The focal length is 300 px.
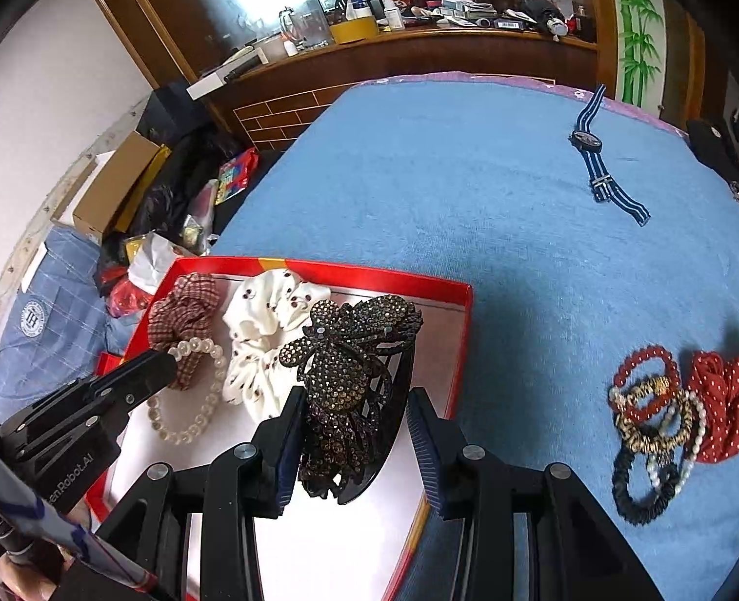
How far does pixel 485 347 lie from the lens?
0.562 feet

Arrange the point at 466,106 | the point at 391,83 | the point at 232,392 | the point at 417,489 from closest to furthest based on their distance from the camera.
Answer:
the point at 417,489 < the point at 232,392 < the point at 466,106 < the point at 391,83

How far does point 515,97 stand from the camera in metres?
0.330

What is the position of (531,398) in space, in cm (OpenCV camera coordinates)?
(9.3, 5.4, 14.7)

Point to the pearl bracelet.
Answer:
[191,395]

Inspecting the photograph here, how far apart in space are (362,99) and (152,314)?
0.442 meters

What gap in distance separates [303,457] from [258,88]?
3.174 ft

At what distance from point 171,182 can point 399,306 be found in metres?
0.934

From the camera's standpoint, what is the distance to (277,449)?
0.243 ft

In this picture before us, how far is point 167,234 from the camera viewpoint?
73.3 centimetres

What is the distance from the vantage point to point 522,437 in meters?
0.137

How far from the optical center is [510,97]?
1.088 feet

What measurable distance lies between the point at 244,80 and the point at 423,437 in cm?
100.6

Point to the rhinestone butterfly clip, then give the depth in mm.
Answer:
(347, 371), 96 mm

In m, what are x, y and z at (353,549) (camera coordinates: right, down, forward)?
(-0.007, 0.134, 0.120)

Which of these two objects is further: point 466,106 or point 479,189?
point 466,106

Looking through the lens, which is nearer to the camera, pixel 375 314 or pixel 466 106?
pixel 375 314

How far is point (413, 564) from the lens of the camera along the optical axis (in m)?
0.113

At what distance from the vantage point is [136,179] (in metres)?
0.644

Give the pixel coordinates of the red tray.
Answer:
[462, 322]
